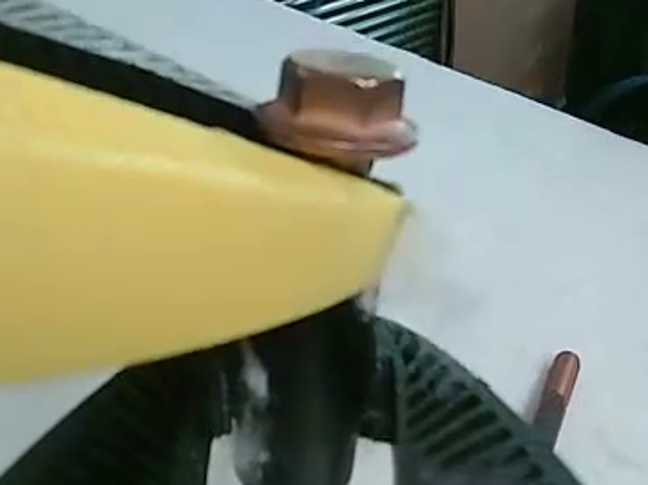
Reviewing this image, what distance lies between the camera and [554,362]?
0.297 m

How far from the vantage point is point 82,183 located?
61mm

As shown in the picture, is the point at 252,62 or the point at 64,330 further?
the point at 252,62

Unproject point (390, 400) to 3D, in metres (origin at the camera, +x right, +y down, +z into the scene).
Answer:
(0.009, 0.022, 0.115)

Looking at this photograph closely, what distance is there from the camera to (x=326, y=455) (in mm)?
124

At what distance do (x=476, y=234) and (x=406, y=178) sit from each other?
0.183 ft

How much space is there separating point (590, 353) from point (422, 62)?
281 mm

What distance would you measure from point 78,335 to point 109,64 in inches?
1.56

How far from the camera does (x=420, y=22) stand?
1.121 meters

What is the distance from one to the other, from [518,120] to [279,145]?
15.76 inches

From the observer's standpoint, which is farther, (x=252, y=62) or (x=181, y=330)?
(x=252, y=62)

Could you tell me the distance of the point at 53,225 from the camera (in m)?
0.060

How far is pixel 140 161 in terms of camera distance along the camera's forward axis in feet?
0.210

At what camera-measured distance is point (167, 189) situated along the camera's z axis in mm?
66

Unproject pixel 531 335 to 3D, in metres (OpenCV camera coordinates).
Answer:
(0.081, 0.036, 0.319)

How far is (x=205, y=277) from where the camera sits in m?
0.074

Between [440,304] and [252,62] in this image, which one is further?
[252,62]

